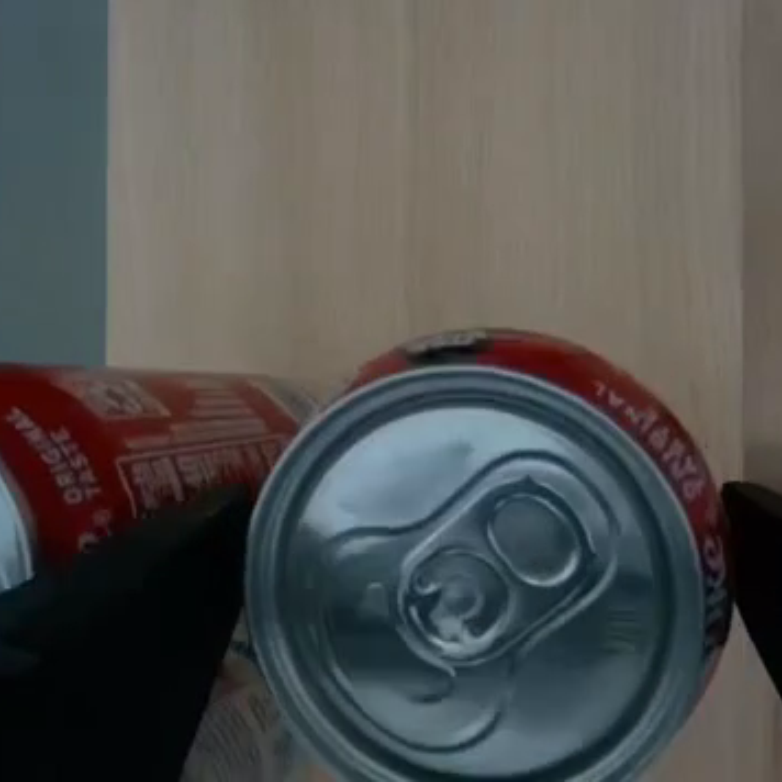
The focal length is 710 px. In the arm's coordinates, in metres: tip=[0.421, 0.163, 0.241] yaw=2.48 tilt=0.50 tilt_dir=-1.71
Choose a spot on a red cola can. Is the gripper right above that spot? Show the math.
Red cola can: pixel (477, 567)
Where the gripper would land: (494, 516)
Error right in the image ~ 0.002 m
Error up in the image ~ -0.003 m
Image right, in the arm's axes = (cos(yaw), sin(yaw)) = (cos(2.48), sin(2.48)) = (-0.789, 0.614)
Image up, in the arm's axes = (-sin(yaw), cos(yaw)) = (-0.614, -0.789)
Move = error right * image right + error up * image up = 0.002 * (-0.789, 0.614) + (-0.003) * (-0.614, -0.789) = (0.000, 0.004) m
Target = tip + move = (0.421, 0.163) + (0.000, 0.004) = (0.421, 0.167) m
Length of the move = sqrt(0.000**2 + 0.004**2) = 0.004 m
Lined up (within 0.02 m)? 0.004 < 0.02, so yes
